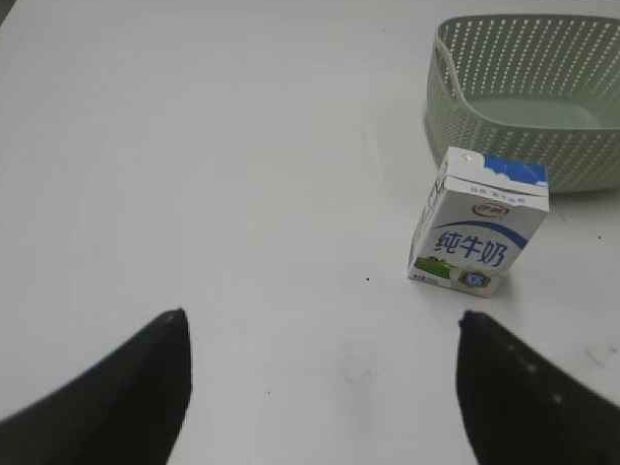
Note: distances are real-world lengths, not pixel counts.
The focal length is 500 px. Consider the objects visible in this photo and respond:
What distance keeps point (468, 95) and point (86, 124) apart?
384 millimetres

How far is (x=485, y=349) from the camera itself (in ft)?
0.333

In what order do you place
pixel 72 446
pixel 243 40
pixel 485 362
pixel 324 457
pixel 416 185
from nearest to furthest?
pixel 72 446 → pixel 485 362 → pixel 324 457 → pixel 416 185 → pixel 243 40

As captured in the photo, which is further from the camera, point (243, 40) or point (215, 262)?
point (243, 40)

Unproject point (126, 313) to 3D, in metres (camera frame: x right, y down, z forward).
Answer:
(-0.133, 0.058, 0.366)

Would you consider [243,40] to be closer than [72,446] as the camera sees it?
No

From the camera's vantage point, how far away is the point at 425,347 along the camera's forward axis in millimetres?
366

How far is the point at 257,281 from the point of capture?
38.8cm

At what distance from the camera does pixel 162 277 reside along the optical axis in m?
0.385

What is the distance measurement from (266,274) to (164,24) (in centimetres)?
36.8

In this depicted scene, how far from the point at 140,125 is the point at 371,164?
8.91 inches

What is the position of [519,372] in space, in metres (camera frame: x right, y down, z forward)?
(0.037, 0.025, 0.089)

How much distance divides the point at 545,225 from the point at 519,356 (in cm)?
38.7

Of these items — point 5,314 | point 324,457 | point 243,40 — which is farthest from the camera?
point 243,40

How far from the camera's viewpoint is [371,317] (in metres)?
0.377

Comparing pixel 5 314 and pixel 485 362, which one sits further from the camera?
pixel 5 314

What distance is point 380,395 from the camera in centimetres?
34.3

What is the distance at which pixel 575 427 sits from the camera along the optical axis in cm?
7.2

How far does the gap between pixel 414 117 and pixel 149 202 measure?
10.96 inches

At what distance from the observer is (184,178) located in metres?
0.447

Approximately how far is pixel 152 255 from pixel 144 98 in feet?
0.639

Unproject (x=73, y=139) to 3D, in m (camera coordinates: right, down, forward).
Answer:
(-0.220, -0.087, 0.467)

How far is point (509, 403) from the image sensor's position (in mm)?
91
